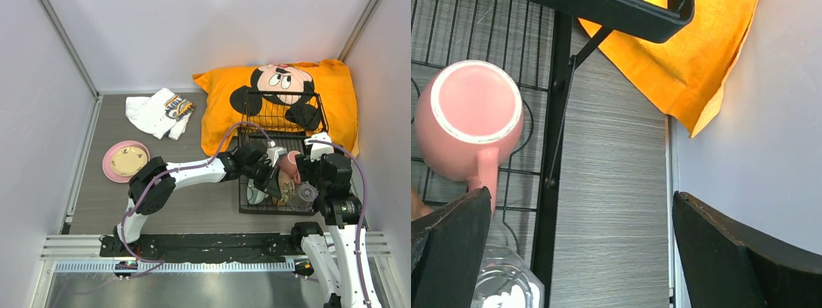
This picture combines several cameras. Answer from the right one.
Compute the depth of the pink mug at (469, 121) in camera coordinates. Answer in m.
approximately 0.220 m
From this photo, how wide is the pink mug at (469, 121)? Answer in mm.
approximately 67 mm
